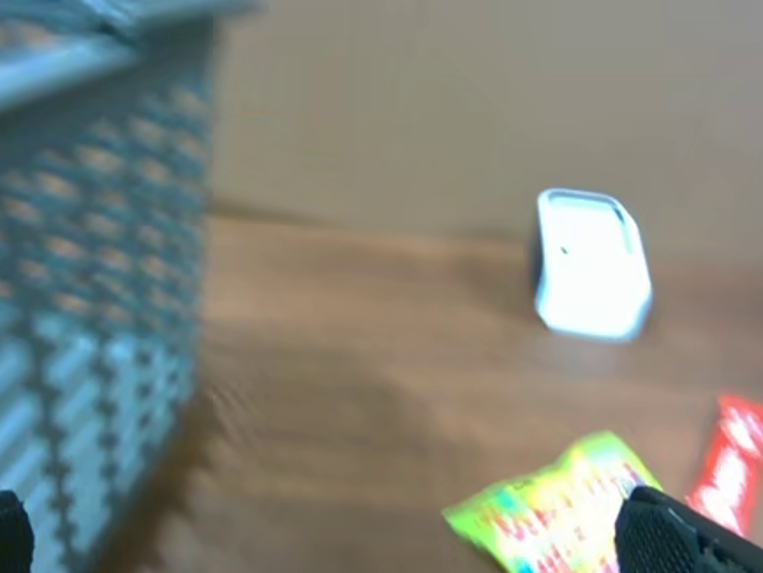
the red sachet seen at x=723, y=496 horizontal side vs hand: right
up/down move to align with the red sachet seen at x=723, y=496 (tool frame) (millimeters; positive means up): -212
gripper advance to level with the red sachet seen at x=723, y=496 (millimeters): 229
